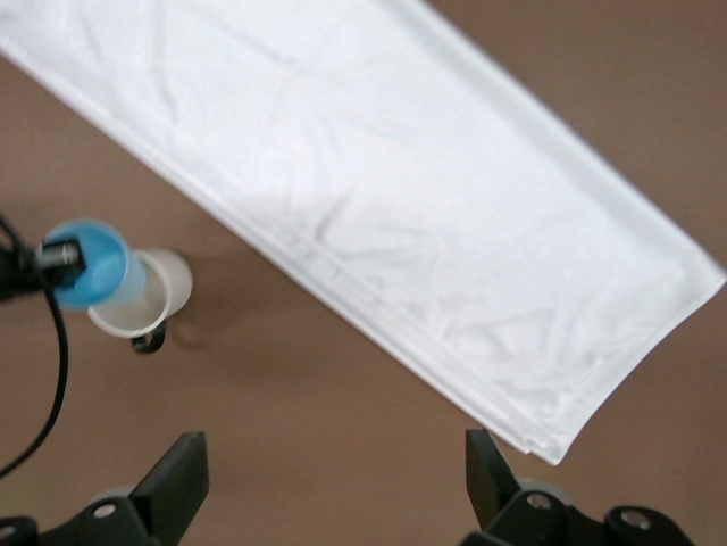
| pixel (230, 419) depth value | 559 mm |
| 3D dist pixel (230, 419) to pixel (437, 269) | 325 mm |
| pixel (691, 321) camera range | 560 mm |
